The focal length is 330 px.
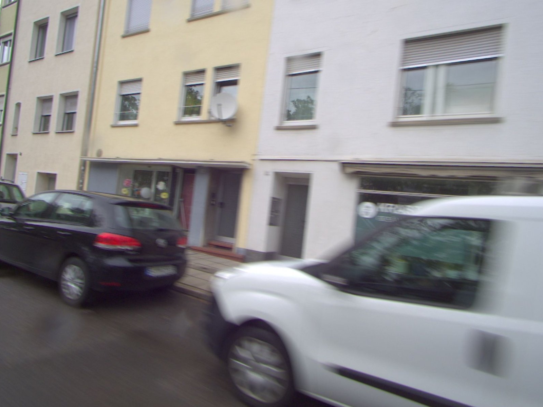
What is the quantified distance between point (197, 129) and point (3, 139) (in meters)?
11.4

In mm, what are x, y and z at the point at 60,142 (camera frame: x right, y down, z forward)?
(-8204, -2286, 12627)

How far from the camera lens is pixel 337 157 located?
7.77m

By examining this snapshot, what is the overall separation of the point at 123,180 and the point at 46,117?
6245 mm

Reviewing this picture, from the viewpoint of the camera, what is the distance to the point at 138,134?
35.6ft

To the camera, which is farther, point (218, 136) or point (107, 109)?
point (107, 109)

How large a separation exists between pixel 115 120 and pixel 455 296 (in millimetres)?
11532

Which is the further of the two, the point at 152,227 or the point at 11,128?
the point at 11,128

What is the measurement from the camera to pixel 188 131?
9.86m

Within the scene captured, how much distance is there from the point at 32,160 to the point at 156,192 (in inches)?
265

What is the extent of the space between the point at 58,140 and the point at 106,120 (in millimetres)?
2726

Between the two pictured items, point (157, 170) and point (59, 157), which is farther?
point (59, 157)

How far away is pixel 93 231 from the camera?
4.19 meters

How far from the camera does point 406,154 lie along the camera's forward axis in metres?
7.10

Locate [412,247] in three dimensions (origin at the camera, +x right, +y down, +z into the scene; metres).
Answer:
(0.88, 0.27, 2.16)

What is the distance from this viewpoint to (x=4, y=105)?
15.4 meters

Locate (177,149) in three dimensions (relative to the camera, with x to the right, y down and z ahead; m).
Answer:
(-2.86, -1.57, 10.00)

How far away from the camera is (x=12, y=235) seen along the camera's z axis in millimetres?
4875

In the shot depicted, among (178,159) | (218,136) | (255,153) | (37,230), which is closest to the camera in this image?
(37,230)

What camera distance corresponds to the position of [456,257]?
2.04 m

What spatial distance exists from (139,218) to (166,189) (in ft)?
17.7

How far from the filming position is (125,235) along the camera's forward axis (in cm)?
425

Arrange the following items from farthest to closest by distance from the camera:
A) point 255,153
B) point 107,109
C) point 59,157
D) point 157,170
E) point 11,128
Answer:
1. point 11,128
2. point 59,157
3. point 107,109
4. point 157,170
5. point 255,153
